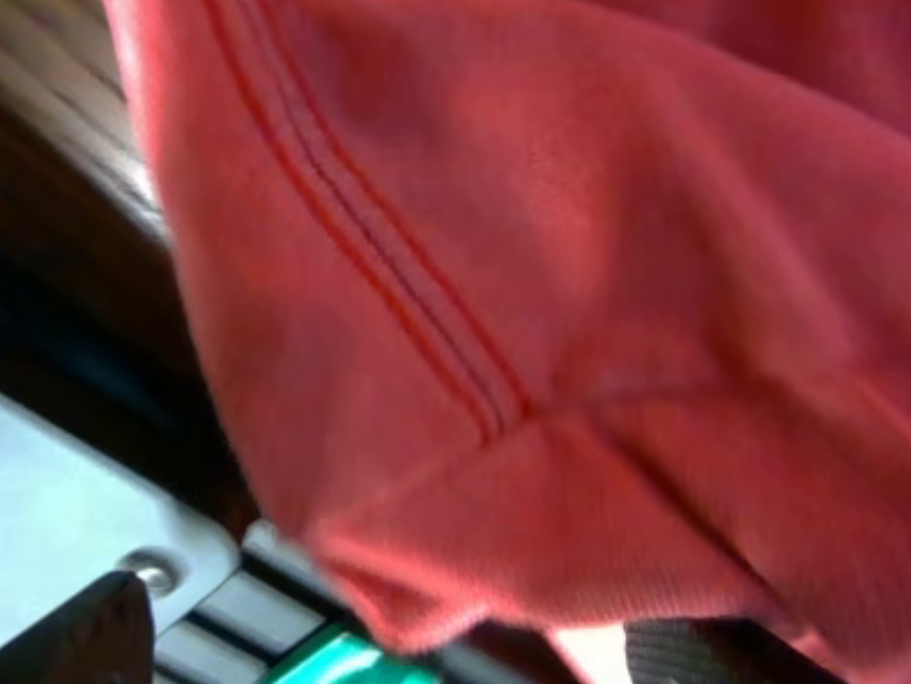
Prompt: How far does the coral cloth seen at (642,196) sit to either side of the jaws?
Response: Right 0.031 m

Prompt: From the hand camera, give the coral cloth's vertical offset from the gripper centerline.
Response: Up 0.049 m

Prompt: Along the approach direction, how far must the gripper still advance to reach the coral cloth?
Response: 0.017 m

